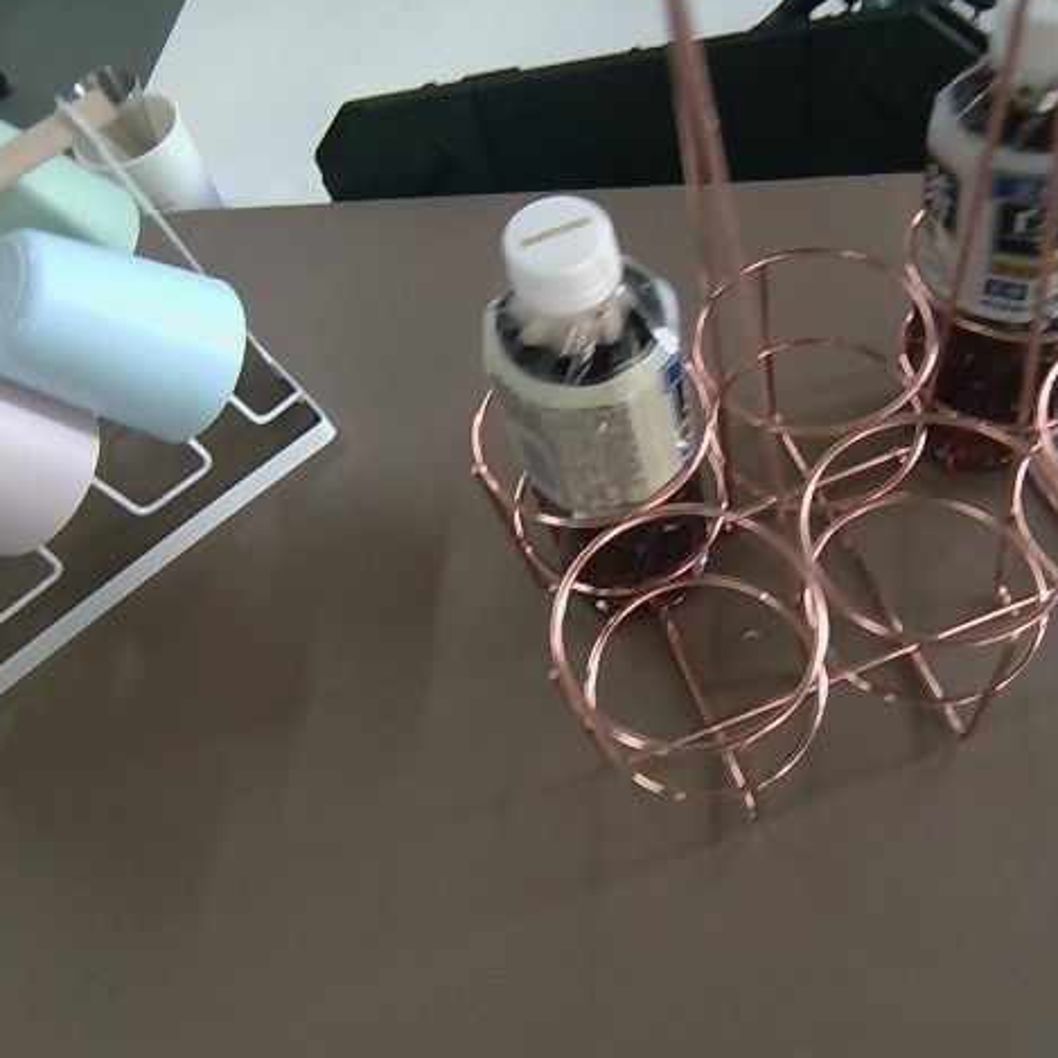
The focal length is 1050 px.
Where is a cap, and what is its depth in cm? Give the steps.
Position in the image: (558, 244)
Edges: (546, 197), (578, 312)
Span in the image = √((578 − 546)² + (312 − 197)²) = 119 px
True span ≈ 4.0 cm
Distance = focal length × true span ÷ span in the image = 1050 × 4.0 ÷ 119 = 35.3 cm
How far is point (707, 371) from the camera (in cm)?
55.8
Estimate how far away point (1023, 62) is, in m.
0.338
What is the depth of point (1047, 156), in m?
0.345
